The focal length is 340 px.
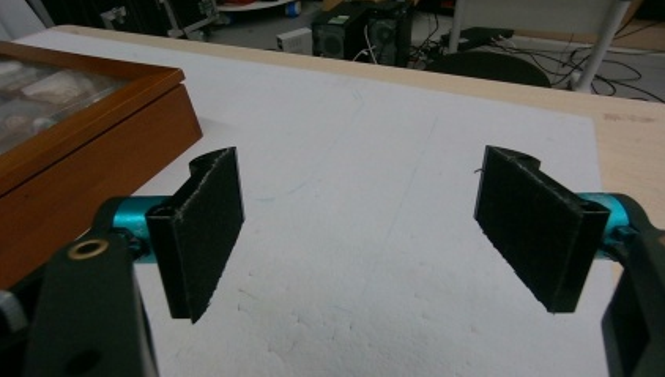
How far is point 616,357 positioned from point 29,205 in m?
0.268

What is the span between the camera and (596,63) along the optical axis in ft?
4.591

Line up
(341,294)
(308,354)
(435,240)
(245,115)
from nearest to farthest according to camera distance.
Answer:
(308,354) < (341,294) < (435,240) < (245,115)

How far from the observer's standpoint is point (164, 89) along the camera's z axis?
0.852 feet

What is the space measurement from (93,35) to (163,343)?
24.89 inches

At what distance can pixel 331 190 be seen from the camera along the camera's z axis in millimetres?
249

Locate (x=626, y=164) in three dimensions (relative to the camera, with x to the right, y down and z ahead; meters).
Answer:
(0.231, -0.019, 0.266)

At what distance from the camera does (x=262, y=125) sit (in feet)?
1.044

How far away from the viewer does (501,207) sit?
10.1cm

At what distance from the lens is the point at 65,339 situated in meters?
0.047

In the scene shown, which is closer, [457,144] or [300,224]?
[300,224]

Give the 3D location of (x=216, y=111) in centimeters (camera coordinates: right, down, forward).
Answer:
(-11.6, -7.7, 34.3)

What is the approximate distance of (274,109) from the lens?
1.107ft

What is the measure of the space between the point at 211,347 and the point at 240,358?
1.7 centimetres

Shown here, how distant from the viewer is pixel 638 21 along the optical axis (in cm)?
179.6

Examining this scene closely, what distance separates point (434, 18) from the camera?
2.413 m

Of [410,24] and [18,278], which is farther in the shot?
[410,24]

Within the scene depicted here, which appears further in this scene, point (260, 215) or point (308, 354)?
point (260, 215)

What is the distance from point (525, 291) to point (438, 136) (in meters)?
0.146

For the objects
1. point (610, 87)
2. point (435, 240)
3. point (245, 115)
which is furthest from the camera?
point (610, 87)

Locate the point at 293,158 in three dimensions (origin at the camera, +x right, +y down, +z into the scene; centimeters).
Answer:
(-3.1, -2.4, 27.9)

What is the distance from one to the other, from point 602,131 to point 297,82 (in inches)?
11.71

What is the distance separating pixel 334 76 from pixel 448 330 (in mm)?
295
